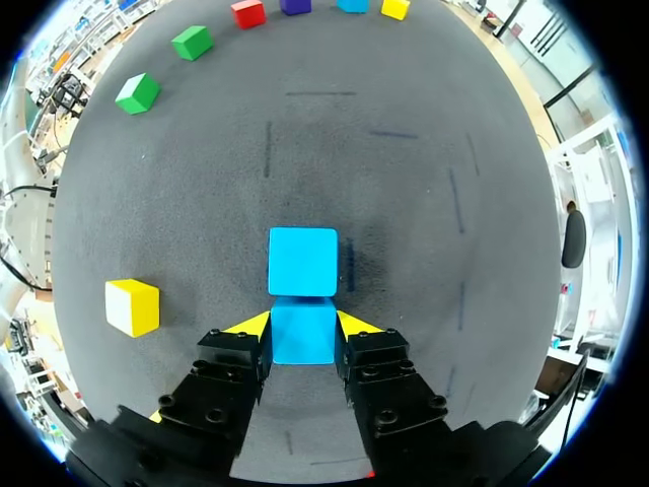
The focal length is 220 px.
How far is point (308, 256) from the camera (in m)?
0.091
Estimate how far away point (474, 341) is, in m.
0.113
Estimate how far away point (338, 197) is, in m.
0.124
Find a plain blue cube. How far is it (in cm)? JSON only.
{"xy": [302, 254], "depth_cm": 9.1}
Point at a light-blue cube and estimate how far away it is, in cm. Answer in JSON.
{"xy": [302, 322], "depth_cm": 8.9}
